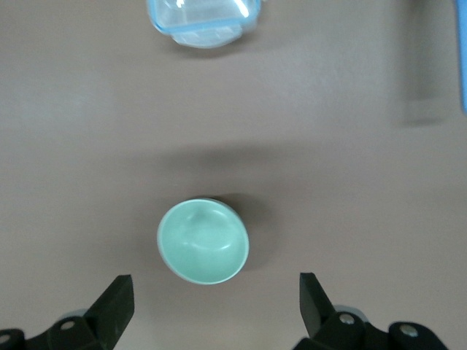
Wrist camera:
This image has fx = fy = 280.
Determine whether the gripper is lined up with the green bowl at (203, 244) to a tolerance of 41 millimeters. No
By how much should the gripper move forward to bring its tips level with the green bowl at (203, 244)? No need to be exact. 29 centimeters
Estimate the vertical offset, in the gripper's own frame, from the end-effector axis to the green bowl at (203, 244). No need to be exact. 9 centimeters down
